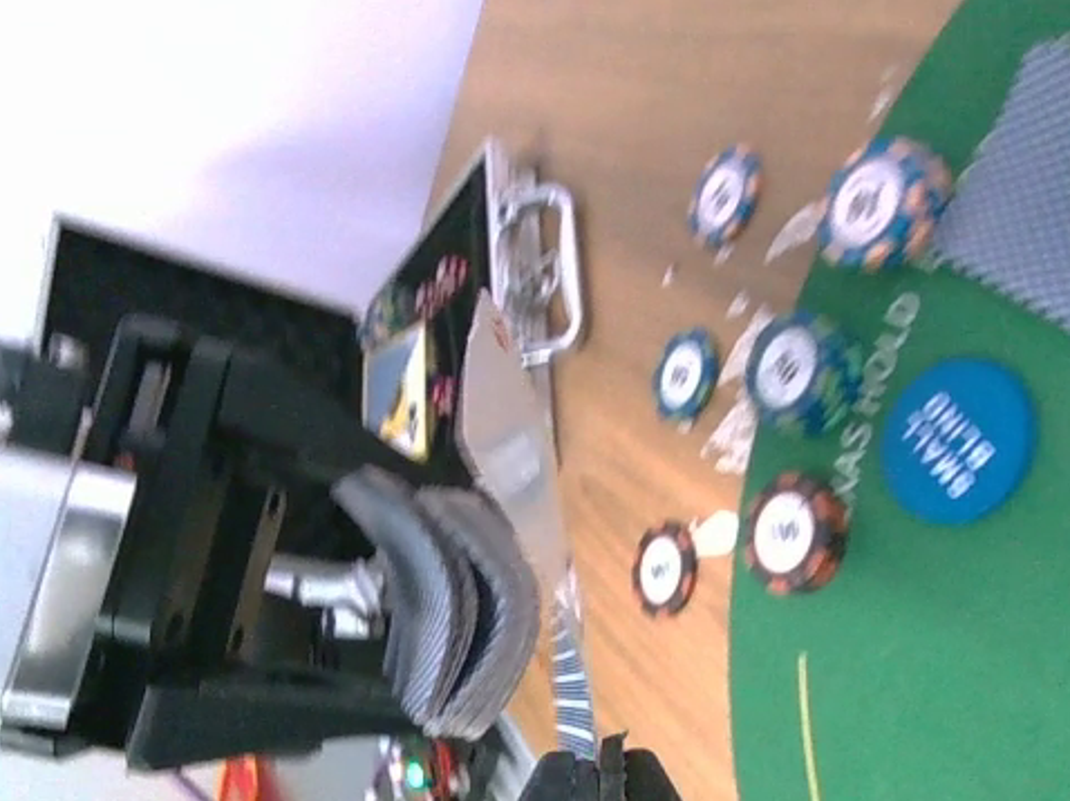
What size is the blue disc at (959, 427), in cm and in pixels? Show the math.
Actual size ≈ 4.8 cm
Endpoints: (959, 359), (959, 522)
Size in the image = 522 − 359 = 163 px
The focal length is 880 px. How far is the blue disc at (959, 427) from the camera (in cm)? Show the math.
Depth = focal length × actual size / size in the image = 880 × 4.8 / 163 = 25.9 cm
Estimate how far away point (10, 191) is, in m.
0.58
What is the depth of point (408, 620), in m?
0.21
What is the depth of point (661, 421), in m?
0.38
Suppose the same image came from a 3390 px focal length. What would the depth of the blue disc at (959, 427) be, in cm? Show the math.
Depth = focal length × actual size / size in the image = 3390 × 4.8 / 163 = 99.8 cm
